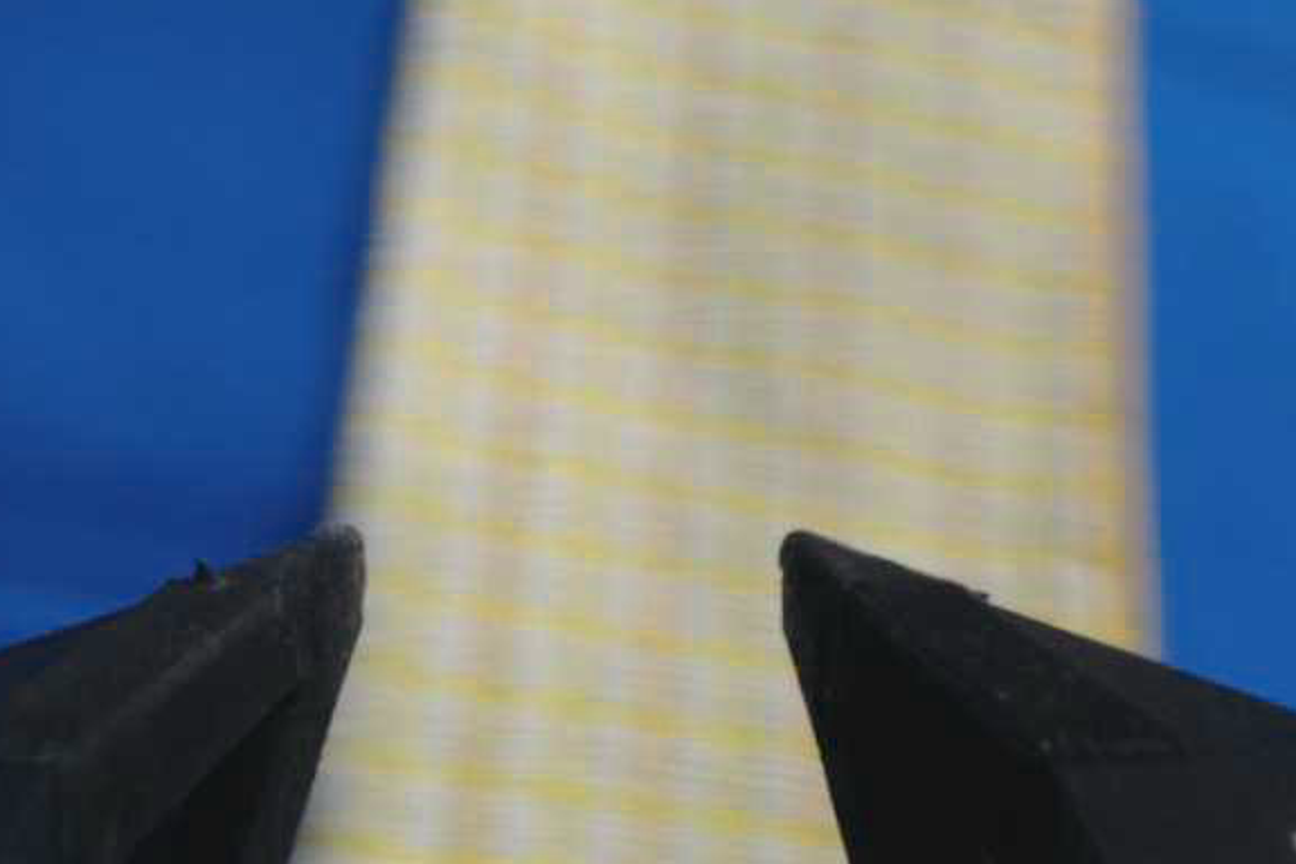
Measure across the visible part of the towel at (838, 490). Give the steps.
Physical size ≈ 14.4 cm
Opposite edges: (343, 490), (1141, 490)
Size in the image = 1141 - 343 = 798 px
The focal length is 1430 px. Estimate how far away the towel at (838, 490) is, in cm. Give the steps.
Distance = focal length · physical size / size in the image = 1430 · 14.4 / 798 = 25.8 cm
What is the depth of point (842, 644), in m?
0.144
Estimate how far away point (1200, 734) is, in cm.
9.6
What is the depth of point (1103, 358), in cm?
26.3
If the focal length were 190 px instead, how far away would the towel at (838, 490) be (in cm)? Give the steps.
Distance = focal length · physical size / size in the image = 190 · 14.4 / 798 = 3.4 cm
